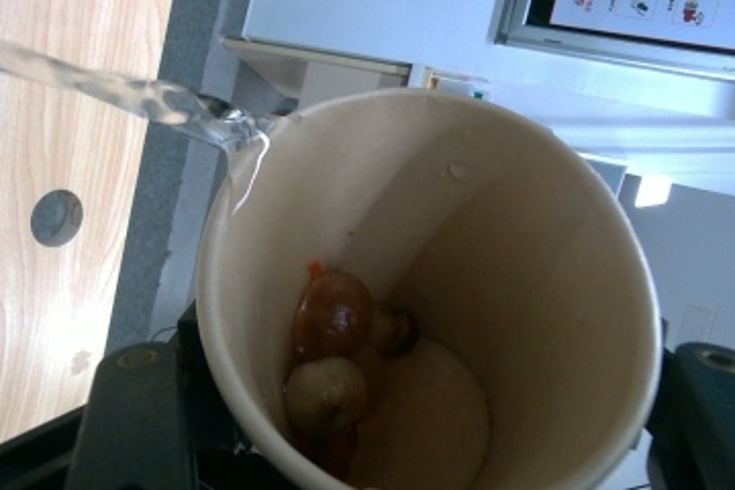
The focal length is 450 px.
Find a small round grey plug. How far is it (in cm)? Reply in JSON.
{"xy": [56, 217], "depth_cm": 36.9}
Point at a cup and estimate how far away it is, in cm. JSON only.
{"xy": [503, 227], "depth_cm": 11.5}
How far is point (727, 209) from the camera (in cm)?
169.7
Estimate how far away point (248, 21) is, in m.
1.510
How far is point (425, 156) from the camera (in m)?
0.115
